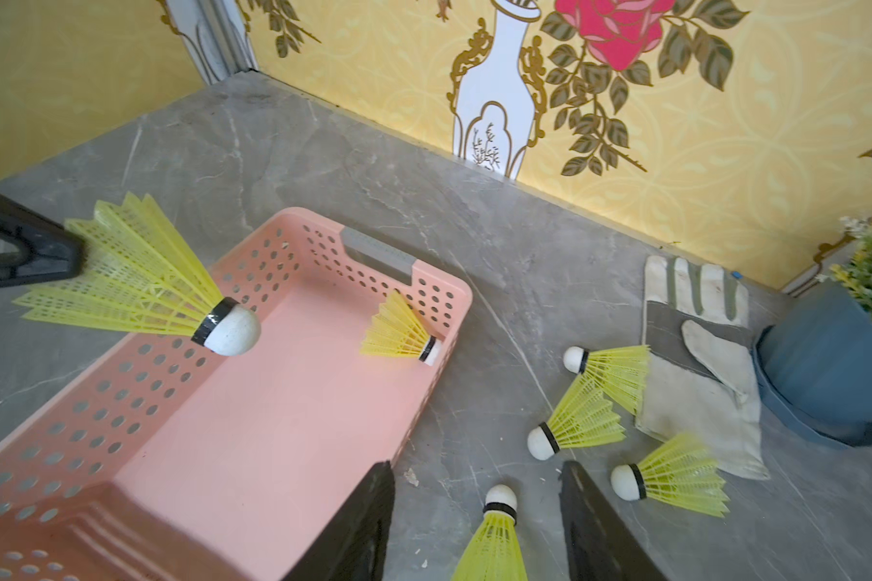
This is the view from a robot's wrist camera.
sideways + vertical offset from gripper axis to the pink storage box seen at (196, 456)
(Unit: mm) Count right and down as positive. -232, 149
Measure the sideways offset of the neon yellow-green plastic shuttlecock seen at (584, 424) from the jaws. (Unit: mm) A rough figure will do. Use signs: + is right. 98
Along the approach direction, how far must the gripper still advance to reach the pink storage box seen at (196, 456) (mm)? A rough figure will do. 123
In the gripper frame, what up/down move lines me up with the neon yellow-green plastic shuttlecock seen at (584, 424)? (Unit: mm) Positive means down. 136
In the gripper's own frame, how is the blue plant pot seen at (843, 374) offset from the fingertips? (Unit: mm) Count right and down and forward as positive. 341, 108, 178
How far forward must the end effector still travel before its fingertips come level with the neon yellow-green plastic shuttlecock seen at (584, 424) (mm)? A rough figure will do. 147
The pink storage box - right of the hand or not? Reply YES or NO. NO.
